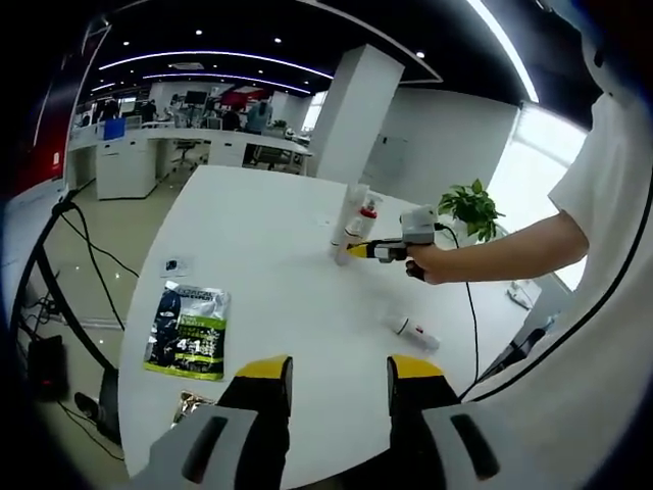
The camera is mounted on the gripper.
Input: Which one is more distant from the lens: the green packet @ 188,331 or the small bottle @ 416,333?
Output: Looks like the small bottle.
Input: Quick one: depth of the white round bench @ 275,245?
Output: 18.8 inches from the camera.
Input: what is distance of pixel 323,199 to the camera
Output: Pixel 323,199 sits about 34.5 inches away.
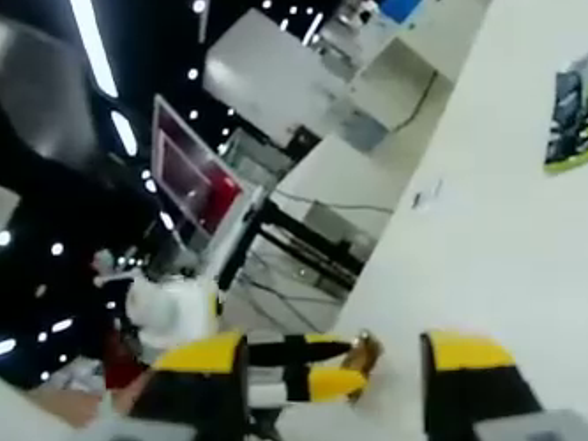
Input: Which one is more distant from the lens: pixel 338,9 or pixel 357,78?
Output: Looks like pixel 338,9.
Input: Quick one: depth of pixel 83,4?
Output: 69.7 inches from the camera.
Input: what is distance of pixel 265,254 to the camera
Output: Pixel 265,254 sits about 72.2 inches away.
